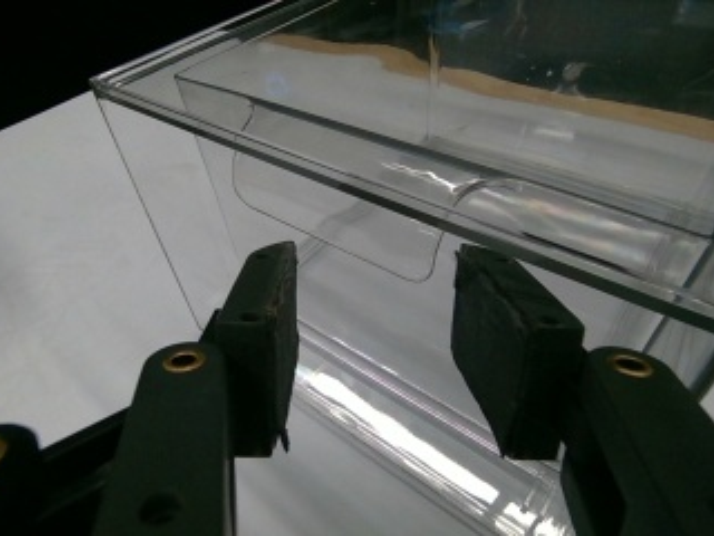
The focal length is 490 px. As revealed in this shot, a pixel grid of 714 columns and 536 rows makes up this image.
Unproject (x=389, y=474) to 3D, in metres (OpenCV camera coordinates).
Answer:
(0.011, 0.070, 0.165)

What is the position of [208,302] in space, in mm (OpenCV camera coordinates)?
(-62, 14, 199)

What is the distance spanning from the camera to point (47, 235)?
0.274m

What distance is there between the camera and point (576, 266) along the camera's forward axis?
2.46 inches

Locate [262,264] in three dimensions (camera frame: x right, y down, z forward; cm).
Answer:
(-1.9, -0.1, 9.6)

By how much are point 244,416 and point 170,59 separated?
0.114 meters

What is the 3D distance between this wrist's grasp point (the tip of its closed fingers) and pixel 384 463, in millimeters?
83

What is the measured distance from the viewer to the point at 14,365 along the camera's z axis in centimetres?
20.8

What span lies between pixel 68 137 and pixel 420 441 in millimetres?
350

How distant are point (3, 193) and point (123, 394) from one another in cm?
21.0

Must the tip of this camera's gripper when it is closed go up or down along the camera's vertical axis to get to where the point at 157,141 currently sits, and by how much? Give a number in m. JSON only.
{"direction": "up", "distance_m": 0.044}

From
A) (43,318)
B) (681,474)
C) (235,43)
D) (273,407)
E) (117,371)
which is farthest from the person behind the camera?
(43,318)

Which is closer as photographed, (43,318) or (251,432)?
(251,432)

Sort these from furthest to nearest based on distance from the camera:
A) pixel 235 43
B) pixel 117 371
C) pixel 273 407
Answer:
pixel 117 371
pixel 235 43
pixel 273 407

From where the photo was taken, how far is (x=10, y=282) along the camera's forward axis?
0.814 ft

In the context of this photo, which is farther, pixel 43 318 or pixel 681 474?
pixel 43 318

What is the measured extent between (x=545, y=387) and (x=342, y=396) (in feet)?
0.406

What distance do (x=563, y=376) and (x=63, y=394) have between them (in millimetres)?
199

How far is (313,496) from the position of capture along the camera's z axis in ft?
0.529

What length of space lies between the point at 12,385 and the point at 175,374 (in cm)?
18.3

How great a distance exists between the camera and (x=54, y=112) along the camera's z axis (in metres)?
0.396

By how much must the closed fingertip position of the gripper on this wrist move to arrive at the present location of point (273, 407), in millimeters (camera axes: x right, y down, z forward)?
(-18, 16, -34)

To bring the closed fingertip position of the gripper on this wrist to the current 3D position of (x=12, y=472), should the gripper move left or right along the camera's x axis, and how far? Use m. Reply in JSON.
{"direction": "left", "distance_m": 0.043}

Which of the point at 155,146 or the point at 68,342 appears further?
the point at 68,342

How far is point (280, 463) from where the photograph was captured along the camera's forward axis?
0.170m

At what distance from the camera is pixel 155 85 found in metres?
0.139

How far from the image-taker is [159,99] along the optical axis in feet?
0.460
